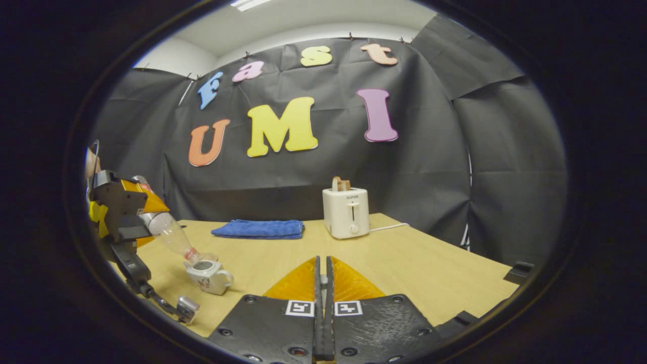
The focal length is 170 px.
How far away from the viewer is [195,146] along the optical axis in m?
0.746

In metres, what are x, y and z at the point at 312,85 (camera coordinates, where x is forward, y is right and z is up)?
(0.719, -0.072, 0.622)

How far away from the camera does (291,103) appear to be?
0.721 meters

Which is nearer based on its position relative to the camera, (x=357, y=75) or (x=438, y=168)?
(x=438, y=168)

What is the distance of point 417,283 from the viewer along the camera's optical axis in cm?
20.9

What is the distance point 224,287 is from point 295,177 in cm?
59.3

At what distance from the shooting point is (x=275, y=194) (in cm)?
72.6

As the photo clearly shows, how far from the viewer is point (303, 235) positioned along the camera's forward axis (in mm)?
555

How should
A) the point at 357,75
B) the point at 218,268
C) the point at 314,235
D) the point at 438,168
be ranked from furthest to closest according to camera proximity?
the point at 357,75 > the point at 438,168 > the point at 314,235 > the point at 218,268

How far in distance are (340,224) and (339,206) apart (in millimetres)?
66

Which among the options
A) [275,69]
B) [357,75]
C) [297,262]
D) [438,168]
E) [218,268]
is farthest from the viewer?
[275,69]

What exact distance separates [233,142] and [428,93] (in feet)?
3.567

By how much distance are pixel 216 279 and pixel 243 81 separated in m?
1.196

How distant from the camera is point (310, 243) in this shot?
18.87 inches

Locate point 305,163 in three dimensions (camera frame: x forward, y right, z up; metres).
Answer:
(0.719, -0.090, 0.117)

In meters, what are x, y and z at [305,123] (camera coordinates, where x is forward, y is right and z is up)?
(0.715, -0.095, 0.340)

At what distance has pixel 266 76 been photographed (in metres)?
0.749

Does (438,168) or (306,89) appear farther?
(306,89)

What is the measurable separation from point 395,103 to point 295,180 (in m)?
0.644

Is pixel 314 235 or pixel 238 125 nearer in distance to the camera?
pixel 314 235

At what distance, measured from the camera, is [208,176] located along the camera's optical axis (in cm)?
73.3

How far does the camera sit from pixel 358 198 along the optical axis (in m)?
0.481

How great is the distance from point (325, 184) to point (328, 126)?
1.000ft
